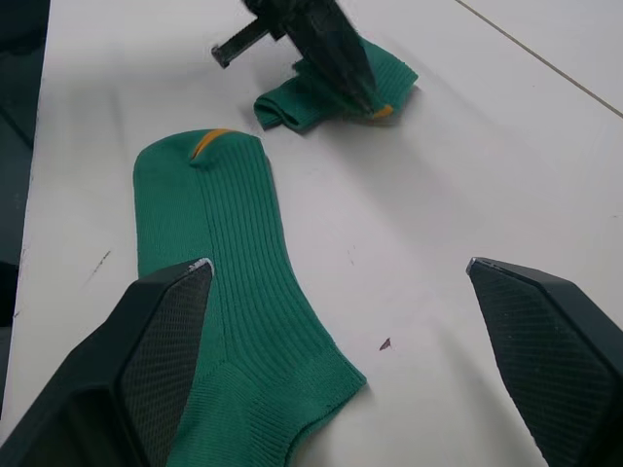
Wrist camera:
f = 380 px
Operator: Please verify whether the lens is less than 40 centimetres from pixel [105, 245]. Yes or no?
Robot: Yes
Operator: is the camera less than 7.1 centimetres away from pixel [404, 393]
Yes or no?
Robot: No
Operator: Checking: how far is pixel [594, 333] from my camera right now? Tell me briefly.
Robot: Its depth is about 6.3 centimetres.
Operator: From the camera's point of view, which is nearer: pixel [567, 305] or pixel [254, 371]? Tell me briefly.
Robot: Pixel [567, 305], it seems.
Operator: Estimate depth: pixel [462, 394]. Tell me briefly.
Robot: I'd estimate 14.7 centimetres.
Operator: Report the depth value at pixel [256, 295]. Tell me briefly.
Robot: 17.2 centimetres or so.
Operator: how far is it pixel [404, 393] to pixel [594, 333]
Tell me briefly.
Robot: Estimated: 9.7 centimetres.
